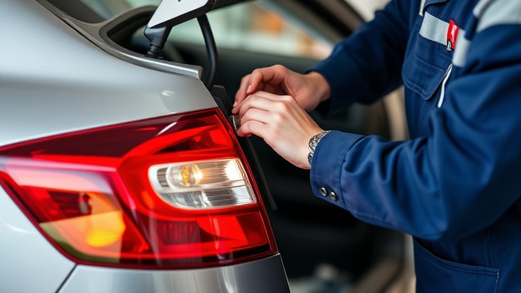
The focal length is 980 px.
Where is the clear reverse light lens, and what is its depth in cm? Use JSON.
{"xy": [202, 183], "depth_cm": 145.3}
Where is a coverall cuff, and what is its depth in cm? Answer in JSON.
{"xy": [331, 166], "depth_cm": 148.3}
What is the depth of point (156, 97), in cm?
143.2
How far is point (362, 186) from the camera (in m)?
1.447
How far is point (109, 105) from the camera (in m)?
1.407
